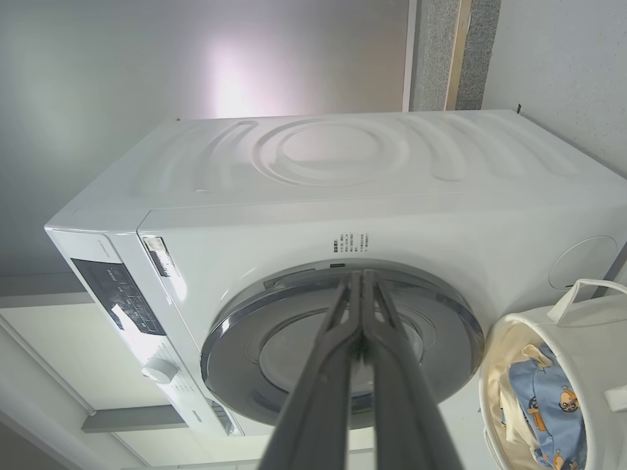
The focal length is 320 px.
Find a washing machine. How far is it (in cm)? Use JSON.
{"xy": [212, 237], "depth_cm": 40.8}
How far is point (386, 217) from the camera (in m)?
0.42
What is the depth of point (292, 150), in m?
0.58
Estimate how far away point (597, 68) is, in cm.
55.9
